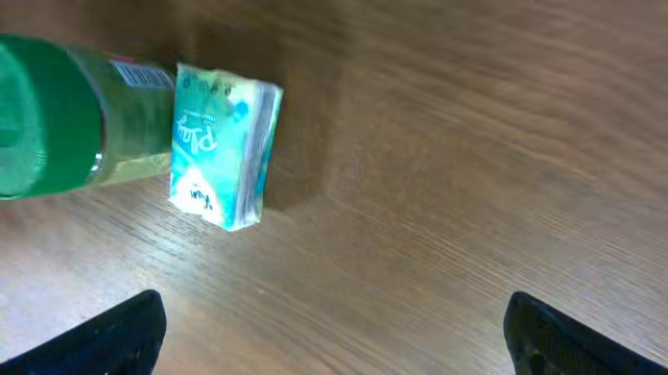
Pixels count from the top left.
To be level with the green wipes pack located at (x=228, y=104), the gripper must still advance 3 inches.
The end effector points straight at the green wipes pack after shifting 2 inches left and 2 inches up.
